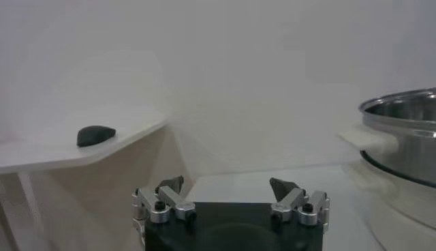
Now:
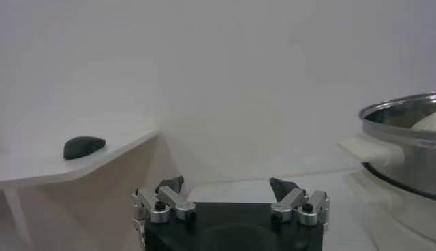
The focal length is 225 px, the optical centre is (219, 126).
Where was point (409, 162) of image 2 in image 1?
[403, 151]
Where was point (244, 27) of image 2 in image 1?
[251, 22]
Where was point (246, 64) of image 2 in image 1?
[252, 58]
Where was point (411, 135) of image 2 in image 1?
[406, 125]
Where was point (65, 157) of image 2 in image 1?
[78, 145]
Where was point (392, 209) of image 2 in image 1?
[387, 195]
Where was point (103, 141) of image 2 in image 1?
[114, 130]
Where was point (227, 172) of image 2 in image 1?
[231, 163]
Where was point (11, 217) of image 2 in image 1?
[24, 202]
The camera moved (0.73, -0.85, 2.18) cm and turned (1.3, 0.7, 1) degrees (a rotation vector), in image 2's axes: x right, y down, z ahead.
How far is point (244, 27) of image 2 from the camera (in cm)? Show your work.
Match in image 1: (251, 22)
Lens distortion: small
Without the rotation = (251, 22) rotated by (-1.3, -0.7, -1) degrees = (246, 28)
Parallax in x = 246 - 244 = 2 px, too small to triangulate
Depth: about 60.3 cm
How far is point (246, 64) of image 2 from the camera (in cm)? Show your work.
Match in image 1: (252, 58)
Lens distortion: small
Without the rotation = (252, 58) rotated by (-1.3, -0.7, -1) degrees = (248, 63)
Parallax in x = 248 - 246 = 2 px, too small to triangulate
Depth: about 62.3 cm
